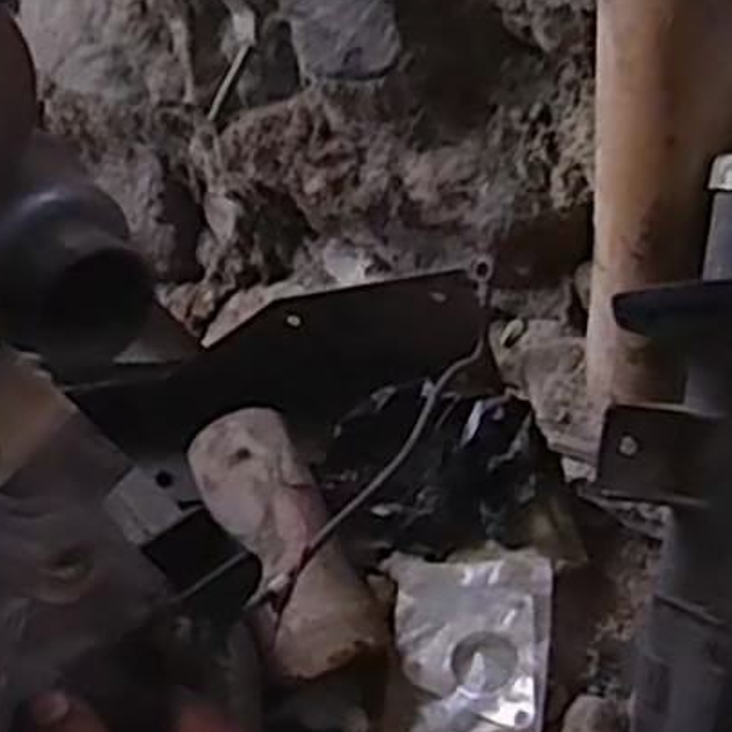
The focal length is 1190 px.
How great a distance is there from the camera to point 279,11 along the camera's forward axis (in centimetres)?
93.8

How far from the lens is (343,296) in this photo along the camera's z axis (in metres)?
0.890

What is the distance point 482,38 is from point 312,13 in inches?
5.11

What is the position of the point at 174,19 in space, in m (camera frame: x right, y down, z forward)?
(-0.151, -0.273, 0.977)

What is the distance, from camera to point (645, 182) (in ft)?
2.277

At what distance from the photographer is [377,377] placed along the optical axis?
0.897m

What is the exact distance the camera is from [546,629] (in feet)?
2.582

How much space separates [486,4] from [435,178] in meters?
0.131

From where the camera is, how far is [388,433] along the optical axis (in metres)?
0.913

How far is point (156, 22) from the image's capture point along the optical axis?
0.986 m

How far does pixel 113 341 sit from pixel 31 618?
0.515 ft

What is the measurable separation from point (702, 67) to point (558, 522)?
341 mm

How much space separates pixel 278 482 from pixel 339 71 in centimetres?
31.5

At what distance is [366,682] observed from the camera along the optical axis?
32.36 inches

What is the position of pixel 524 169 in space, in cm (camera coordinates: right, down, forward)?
(11.9, -14.6, 90.4)

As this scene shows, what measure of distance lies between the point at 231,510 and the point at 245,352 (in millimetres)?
132

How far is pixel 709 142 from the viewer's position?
66.8cm

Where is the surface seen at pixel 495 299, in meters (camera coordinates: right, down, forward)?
(0.103, -0.051, 0.952)
